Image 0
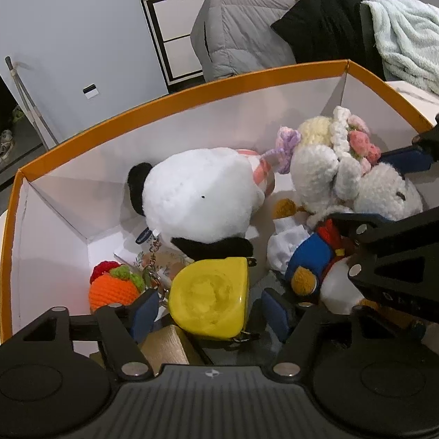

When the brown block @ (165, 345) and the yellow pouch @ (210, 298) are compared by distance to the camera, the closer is the brown block.
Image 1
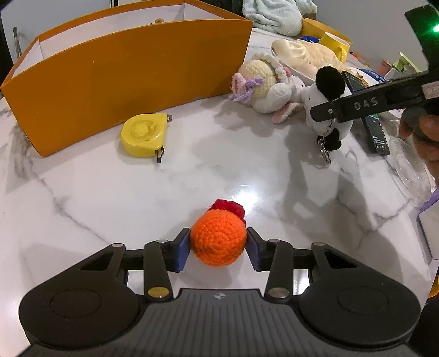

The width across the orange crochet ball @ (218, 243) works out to 1.5in.
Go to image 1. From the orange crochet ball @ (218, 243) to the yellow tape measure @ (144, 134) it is 5.4in.
